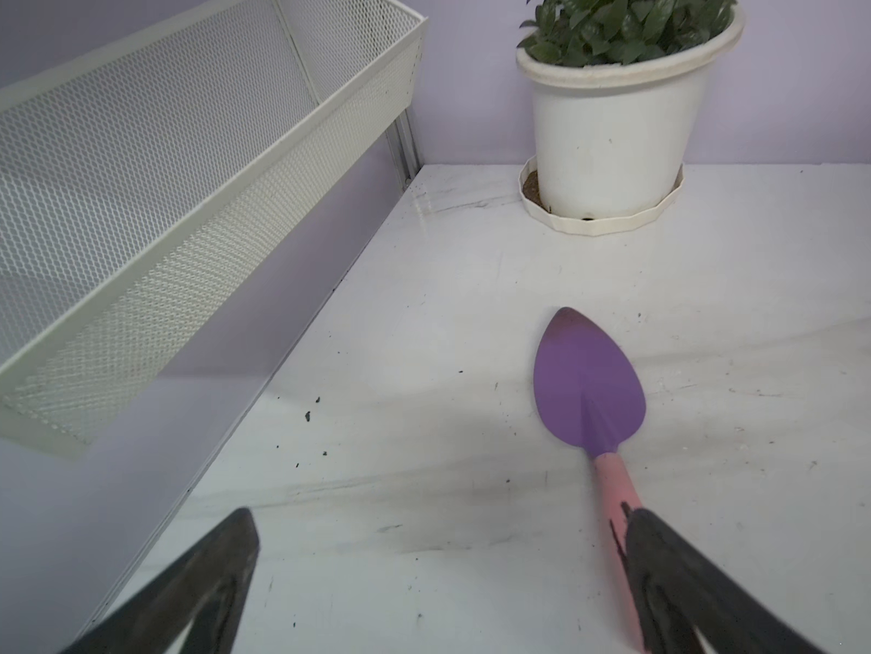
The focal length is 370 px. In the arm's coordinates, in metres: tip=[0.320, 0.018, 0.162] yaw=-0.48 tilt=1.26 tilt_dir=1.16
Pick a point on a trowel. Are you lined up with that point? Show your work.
Trowel: pixel (589, 385)
Where the gripper would land if it went straight down: (497, 623)
Gap right in the picture ≈ 0.077 m
Gap up in the picture ≈ 0.122 m
Picture right, in the arm's axes = (cos(yaw), sin(yaw)) = (cos(-0.48), sin(-0.48)) = (0.887, -0.462)
Picture up, in the arm's axes = (-sin(yaw), cos(yaw)) = (0.462, 0.887)
Move = gap right · picture right + gap up · picture up = 0.077 · (0.887, -0.462) + 0.122 · (0.462, 0.887) = (0.125, 0.073) m
New position = tip + move = (0.320, 0.018) + (0.125, 0.073) = (0.445, 0.091) m
Length of the move = √(0.125² + 0.073²) = 0.145 m
Lined up (within 0.02 m)? 0.145 ≥ 0.02, so no
